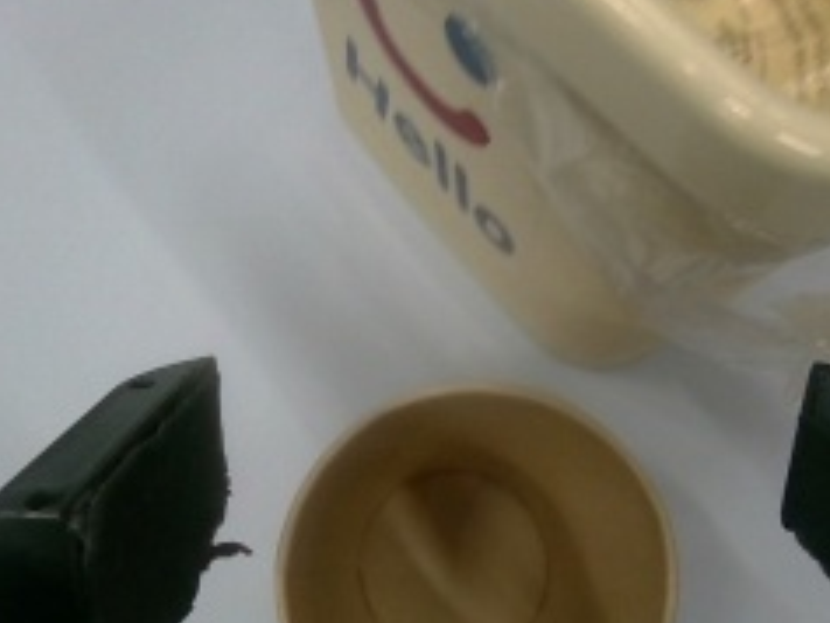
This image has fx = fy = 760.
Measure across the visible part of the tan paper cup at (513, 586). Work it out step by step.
Physical size ~ 7.4 cm
Opposite edges: (281, 586), (674, 586)
Size in pixels = 674 - 281 = 393 px
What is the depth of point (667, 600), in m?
0.141
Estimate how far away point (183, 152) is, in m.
0.247
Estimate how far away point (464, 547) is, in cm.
21.9
